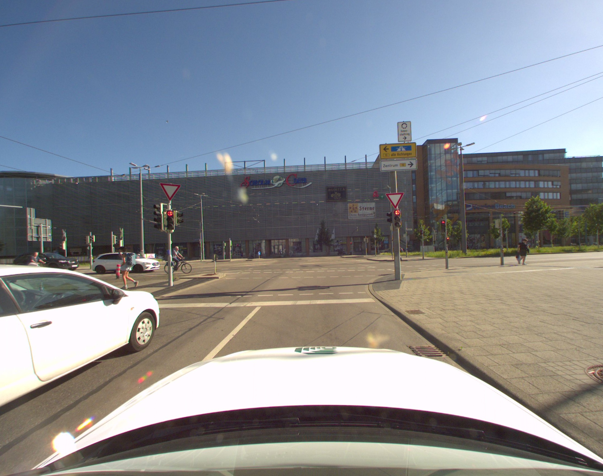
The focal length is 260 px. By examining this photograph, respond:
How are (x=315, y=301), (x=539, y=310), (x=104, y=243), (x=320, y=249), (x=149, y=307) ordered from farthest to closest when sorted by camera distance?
(x=104, y=243), (x=320, y=249), (x=315, y=301), (x=539, y=310), (x=149, y=307)

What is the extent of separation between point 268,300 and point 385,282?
5606 millimetres

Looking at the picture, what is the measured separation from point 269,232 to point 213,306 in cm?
6090

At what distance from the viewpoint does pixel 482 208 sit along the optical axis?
68.5m

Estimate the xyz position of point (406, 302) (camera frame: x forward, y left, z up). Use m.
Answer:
(6.70, -2.83, -1.71)

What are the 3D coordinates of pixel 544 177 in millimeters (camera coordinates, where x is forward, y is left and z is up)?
(69902, -68422, 16625)

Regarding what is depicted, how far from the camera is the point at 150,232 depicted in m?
70.9

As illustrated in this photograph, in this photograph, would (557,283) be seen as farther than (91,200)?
No

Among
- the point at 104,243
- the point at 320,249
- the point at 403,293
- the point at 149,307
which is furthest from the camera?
the point at 104,243

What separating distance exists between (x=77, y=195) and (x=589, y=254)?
10283 cm

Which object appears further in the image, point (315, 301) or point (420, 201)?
point (420, 201)

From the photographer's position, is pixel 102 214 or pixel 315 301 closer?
pixel 315 301

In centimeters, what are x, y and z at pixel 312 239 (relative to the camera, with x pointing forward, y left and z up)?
(6718, -290, -49)

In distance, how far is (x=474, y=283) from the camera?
8919mm

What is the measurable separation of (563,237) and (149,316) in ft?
334

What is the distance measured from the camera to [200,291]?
9610mm

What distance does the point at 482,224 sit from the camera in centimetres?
6888

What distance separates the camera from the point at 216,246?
228 ft

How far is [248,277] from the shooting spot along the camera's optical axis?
14237mm

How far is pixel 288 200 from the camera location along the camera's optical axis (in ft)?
222

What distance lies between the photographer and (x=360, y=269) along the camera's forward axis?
58.0ft

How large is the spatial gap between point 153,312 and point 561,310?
25.0 feet

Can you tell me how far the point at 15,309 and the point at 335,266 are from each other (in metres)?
18.7
